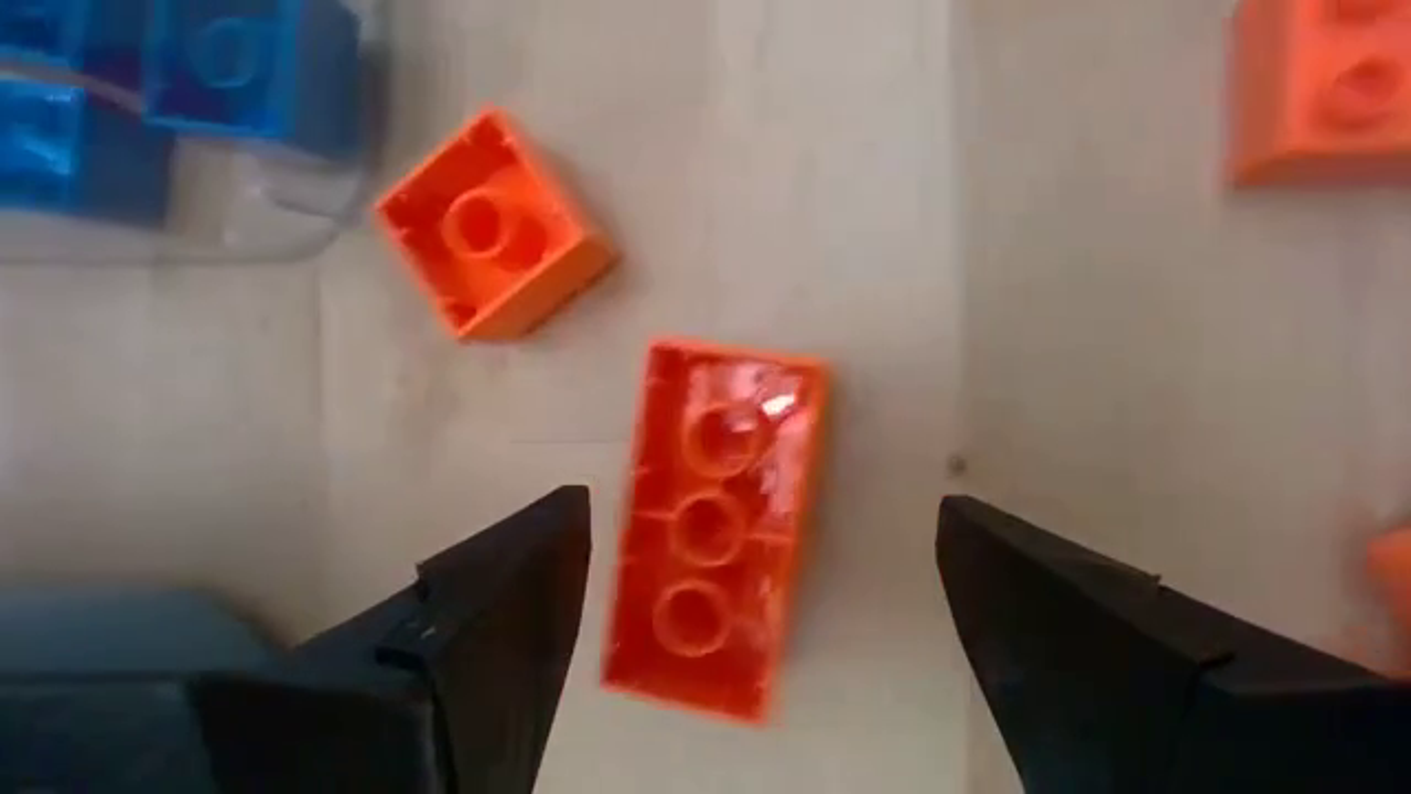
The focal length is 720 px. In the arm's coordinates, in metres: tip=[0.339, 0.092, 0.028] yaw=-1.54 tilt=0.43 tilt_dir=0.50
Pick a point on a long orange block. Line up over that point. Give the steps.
Long orange block: at (711, 526)
Going straight down, the gripper lands at: (789, 515)
Error right in the picture: about -0.014 m
Error up in the picture: about -0.003 m
Picture right, in the arm's axes = (cos(yaw), sin(yaw)) = (cos(-1.54), sin(-1.54)) = (0.031, -1.000)
Picture up, in the arm's axes = (-sin(yaw), cos(yaw)) = (1.000, 0.031)
Move = error right * picture right + error up * picture up = -0.014 * (0.031, -1.000) + (-0.003) * (1.000, 0.031) = (-0.003, 0.014) m
Target = tip + move = (0.339, 0.092) + (-0.003, 0.014) = (0.336, 0.106) m
Distance to move = sqrt((-0.003)^2 + 0.014^2) = 0.014 m
Lined up before the move (within 0.02 m)? 0.014 < 0.02, so yes
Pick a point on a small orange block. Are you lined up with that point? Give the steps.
Small orange block: at (494, 226)
Going straight down, the gripper lands at: (789, 515)
Error right in the picture: about -0.056 m
Error up in the picture: about 0.055 m
Picture right, in the arm's axes = (cos(yaw), sin(yaw)) = (cos(-1.54), sin(-1.54)) = (0.031, -1.000)
Picture up, in the arm's axes = (-sin(yaw), cos(yaw)) = (1.000, 0.031)
Move = error right * picture right + error up * picture up = -0.056 * (0.031, -1.000) + 0.055 * (1.000, 0.031) = (0.053, 0.058) m
Target = tip + move = (0.339, 0.092) + (0.053, 0.058) = (0.392, 0.150) m
Distance to move = sqrt(0.053^2 + 0.058^2) = 0.079 m
Lined up (within 0.02 m)? 0.079 >= 0.02, so no
